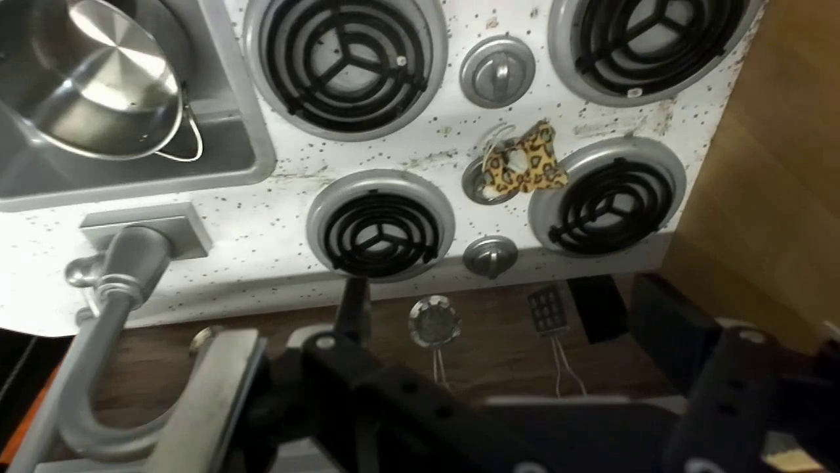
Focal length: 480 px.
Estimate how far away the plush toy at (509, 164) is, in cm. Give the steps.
Real span ~ 5.8 cm
Opposite edges: (482, 172), (554, 153)
Span in the image = sqrt((554 - 482)**2 + (172 - 153)**2) = 74 px
Depth = focal length * real span / span in the image = 480 * 5.8 / 74 = 37.6 cm
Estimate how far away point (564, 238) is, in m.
0.454
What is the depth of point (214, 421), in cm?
8.6
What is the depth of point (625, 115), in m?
0.376
